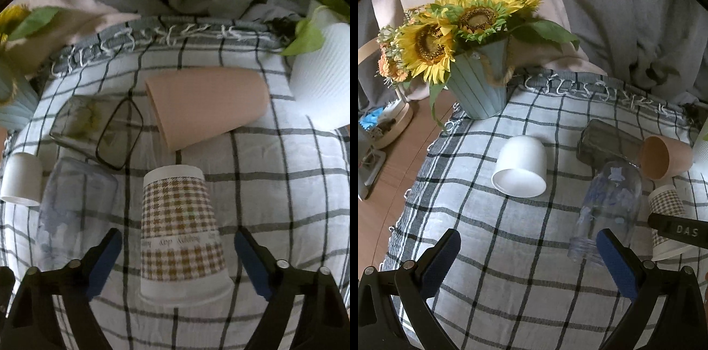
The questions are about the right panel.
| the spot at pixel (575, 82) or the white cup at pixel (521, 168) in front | white cup at pixel (521, 168) |
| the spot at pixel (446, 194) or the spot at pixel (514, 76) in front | spot at pixel (446, 194) |
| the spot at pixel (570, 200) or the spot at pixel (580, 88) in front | spot at pixel (570, 200) |
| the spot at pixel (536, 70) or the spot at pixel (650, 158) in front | spot at pixel (650, 158) |
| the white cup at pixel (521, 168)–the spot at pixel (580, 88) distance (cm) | 28.8 |
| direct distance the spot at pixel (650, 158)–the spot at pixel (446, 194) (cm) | 34.3 |
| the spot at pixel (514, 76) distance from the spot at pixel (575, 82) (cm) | 15.0 |
